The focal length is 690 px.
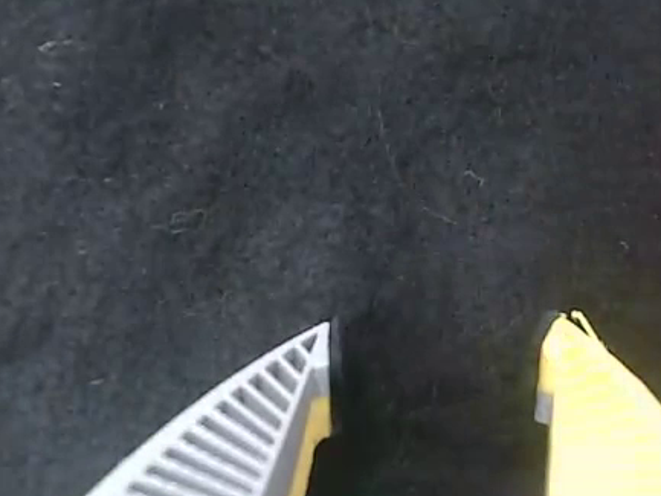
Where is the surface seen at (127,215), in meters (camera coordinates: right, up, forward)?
(-0.040, 0.006, 0.141)

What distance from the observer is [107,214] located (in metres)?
0.141

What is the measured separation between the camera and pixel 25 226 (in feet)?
0.464

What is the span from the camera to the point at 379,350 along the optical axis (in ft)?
0.458

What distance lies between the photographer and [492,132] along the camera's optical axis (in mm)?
143

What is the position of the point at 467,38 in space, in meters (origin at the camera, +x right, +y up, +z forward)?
(0.029, 0.044, 0.144)

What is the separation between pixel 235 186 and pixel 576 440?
8.1cm

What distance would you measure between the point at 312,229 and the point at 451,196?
0.029 m

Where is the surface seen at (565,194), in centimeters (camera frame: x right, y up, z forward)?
(4.9, 1.1, 14.2)

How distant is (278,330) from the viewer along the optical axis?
0.139 metres

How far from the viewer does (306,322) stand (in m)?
0.140

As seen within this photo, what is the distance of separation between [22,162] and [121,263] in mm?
28

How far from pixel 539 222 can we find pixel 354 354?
4.7 centimetres

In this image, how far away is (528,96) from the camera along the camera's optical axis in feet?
0.470

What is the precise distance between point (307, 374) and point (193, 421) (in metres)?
0.019

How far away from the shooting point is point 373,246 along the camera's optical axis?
0.141 metres

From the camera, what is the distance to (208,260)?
0.141 metres

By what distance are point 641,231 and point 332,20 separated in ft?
0.258

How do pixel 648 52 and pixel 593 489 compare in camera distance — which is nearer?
pixel 593 489

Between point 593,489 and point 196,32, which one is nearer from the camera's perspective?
point 593,489

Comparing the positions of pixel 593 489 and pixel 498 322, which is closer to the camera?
pixel 593 489
